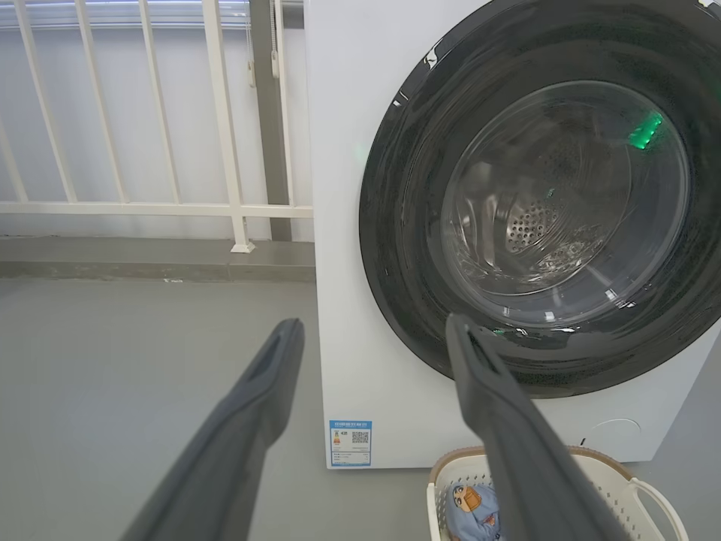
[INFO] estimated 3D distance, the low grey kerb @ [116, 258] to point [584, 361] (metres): 1.239
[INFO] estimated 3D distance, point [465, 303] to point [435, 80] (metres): 0.250
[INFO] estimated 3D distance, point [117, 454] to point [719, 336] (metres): 1.413
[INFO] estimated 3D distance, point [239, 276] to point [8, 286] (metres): 0.713
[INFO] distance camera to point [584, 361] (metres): 0.455
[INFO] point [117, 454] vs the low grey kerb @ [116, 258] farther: low grey kerb @ [116, 258]
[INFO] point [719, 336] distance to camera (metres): 0.931
